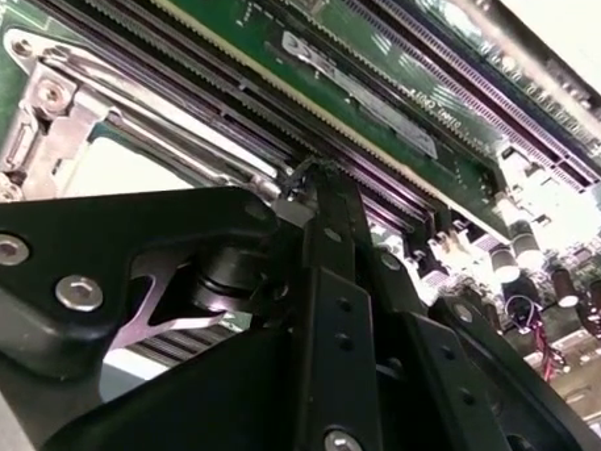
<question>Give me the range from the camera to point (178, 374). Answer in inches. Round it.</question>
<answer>3</answer>
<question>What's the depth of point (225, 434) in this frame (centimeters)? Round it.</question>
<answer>7</answer>
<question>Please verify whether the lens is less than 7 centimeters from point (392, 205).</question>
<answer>No</answer>
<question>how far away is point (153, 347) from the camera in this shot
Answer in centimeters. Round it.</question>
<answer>22</answer>
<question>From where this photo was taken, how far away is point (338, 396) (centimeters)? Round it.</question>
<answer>7</answer>
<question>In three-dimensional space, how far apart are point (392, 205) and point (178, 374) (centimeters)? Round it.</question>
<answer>11</answer>
